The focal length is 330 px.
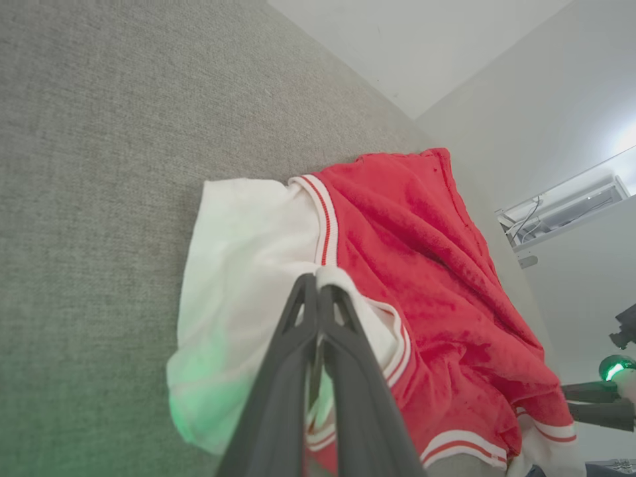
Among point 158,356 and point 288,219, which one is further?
point 288,219

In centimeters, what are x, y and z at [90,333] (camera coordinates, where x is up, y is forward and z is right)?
(-3.2, 10.7, -7.5)

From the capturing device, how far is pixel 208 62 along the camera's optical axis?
0.203 m

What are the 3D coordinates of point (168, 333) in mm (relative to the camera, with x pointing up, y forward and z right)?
(-36, 123, -56)

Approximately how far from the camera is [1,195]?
0.104 meters

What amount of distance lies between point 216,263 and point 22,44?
12.4 cm

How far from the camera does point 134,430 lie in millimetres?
107

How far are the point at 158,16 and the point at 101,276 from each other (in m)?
0.171

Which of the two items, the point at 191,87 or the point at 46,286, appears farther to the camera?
the point at 191,87

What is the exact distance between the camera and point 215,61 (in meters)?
0.207

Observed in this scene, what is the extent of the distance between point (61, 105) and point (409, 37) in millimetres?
576

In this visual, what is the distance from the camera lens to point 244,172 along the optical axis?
0.585 feet

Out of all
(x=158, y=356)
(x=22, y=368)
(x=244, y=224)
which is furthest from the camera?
(x=244, y=224)

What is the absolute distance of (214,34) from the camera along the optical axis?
0.224m

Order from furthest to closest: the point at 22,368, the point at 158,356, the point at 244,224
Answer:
1. the point at 244,224
2. the point at 158,356
3. the point at 22,368

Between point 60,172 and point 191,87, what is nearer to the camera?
point 60,172

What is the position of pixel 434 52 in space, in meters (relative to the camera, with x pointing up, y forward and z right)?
(0.347, 0.587, 0.216)

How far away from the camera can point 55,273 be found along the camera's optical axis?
0.349 ft

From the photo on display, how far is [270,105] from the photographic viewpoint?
224 mm

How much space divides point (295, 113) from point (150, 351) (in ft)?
0.614

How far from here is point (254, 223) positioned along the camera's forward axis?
6.15 inches

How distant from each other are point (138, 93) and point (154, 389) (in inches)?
5.30

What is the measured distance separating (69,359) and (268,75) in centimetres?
22.0
